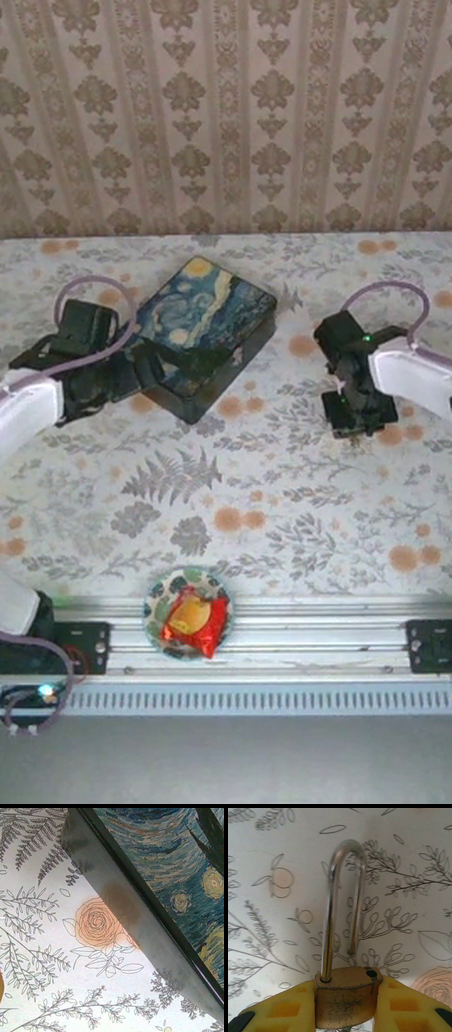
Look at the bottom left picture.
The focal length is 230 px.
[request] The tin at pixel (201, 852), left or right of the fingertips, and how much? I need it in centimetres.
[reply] Close to 4.2 cm right.
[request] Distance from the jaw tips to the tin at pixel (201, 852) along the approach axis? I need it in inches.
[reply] Close to 1.5 in.
